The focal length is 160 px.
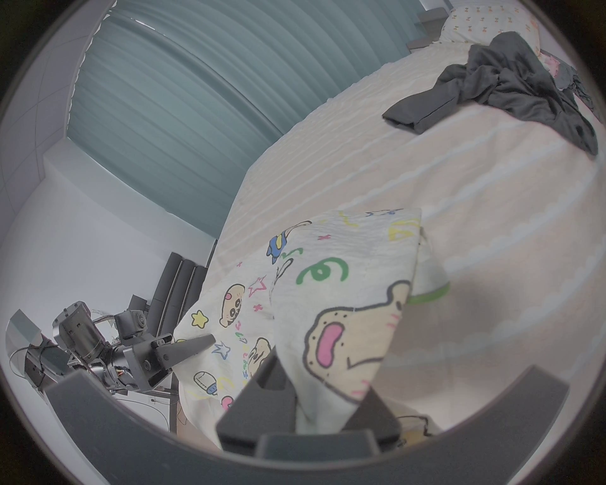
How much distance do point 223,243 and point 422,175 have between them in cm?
68.8

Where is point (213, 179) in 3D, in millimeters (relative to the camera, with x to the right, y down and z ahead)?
(-969, -684, 1567)

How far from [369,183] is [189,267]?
84.39 inches

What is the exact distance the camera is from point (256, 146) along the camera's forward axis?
131.2 centimetres

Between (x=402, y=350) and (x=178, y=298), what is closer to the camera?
(x=402, y=350)

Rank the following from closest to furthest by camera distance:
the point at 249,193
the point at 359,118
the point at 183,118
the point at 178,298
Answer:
the point at 359,118 < the point at 249,193 < the point at 183,118 < the point at 178,298

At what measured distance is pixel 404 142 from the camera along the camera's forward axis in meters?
0.246

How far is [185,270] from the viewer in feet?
5.543

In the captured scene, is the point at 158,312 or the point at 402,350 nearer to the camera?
the point at 402,350

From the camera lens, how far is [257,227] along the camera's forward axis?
1.587ft

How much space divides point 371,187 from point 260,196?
0.466 metres

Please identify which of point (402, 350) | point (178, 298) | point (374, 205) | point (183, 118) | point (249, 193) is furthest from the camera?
point (178, 298)

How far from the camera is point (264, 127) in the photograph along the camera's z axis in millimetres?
1171

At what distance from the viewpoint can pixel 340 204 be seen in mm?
285

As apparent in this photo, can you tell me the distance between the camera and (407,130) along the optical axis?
25.3 cm

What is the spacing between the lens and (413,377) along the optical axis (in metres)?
0.100

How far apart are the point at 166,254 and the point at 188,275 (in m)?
0.381

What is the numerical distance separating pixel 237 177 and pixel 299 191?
1.444 meters

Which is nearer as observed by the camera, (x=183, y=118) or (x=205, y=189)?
(x=183, y=118)

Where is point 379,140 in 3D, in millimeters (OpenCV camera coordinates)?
(167, -223, 298)

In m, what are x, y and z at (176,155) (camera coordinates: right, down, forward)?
(-1.272, -0.882, 1.266)

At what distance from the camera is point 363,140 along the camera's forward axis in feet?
1.111

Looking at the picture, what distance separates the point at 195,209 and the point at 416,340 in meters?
2.370
